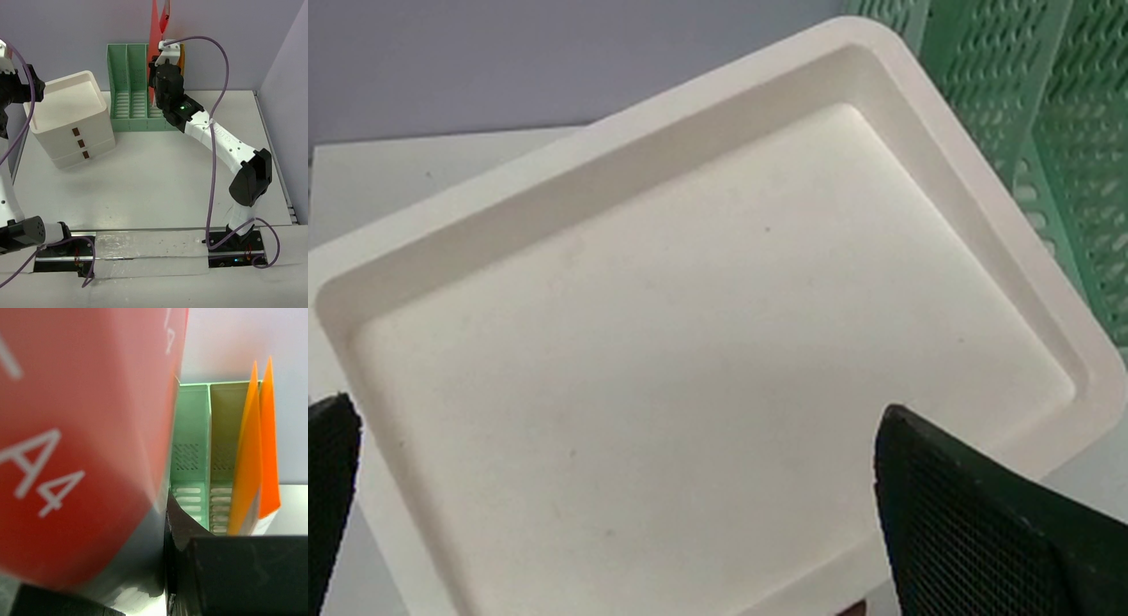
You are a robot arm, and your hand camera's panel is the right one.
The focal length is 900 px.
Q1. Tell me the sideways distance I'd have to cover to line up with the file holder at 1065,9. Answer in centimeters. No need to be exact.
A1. It's 22cm right.

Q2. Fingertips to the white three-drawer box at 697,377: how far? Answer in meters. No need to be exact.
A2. Looks like 0.20m.

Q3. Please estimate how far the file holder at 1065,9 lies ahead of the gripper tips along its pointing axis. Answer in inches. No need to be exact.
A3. 14in forward.

